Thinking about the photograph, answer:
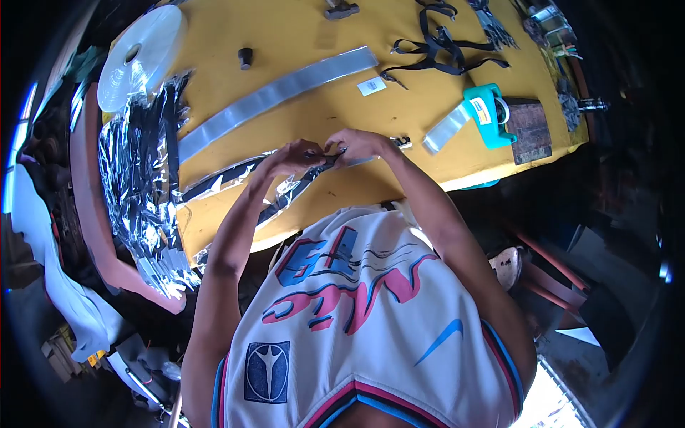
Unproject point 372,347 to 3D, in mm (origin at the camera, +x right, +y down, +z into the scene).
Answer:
(31, 111, 177)

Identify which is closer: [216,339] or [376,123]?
[216,339]

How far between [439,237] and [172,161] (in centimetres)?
69.4

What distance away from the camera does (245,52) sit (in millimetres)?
431

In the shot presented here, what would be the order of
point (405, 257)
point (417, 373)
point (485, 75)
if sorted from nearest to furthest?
point (417, 373)
point (405, 257)
point (485, 75)

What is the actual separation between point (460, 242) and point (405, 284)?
5.53 inches

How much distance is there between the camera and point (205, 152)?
51.1 centimetres

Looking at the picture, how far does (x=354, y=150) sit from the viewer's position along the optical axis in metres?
0.448

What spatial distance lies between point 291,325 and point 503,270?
4.423ft

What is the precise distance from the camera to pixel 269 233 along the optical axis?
57.9 cm

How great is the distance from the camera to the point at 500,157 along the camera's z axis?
0.566 meters

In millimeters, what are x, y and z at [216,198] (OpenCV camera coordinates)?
(-336, -77, 532)

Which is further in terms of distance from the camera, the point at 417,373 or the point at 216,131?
the point at 216,131

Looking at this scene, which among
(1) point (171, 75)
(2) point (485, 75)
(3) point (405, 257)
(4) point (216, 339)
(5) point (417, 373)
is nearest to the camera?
(5) point (417, 373)

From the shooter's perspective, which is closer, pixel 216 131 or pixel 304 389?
pixel 304 389

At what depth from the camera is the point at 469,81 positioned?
0.501 m

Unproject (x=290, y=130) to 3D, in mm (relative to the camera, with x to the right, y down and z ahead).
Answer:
(-126, -248, 522)

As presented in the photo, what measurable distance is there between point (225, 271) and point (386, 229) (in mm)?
295

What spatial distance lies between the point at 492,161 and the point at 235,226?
0.755 meters

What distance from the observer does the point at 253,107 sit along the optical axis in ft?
1.608

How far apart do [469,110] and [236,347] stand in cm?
77.9

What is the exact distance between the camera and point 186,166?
20.05 inches

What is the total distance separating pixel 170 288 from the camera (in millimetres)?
574
